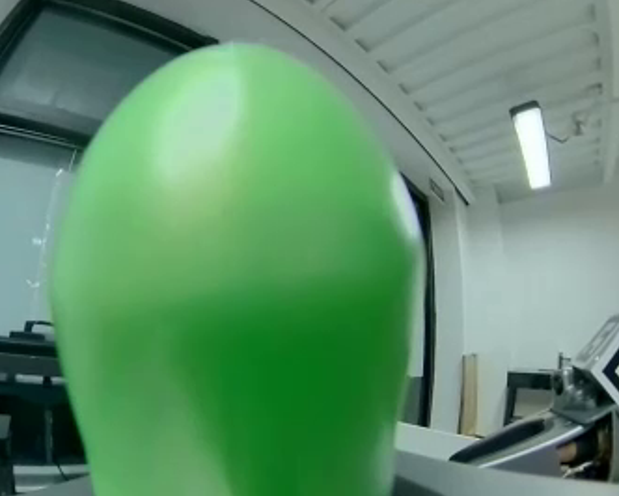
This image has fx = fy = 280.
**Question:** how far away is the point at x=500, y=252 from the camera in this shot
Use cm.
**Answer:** 301 centimetres

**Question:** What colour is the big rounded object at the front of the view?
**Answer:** The big rounded object is green.

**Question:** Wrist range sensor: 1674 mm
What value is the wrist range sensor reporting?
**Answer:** The wrist range sensor is reporting 1674 mm.

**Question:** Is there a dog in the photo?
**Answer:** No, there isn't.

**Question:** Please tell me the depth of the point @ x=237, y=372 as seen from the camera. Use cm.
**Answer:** 4 centimetres

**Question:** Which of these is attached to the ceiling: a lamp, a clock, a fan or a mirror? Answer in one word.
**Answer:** Lamp

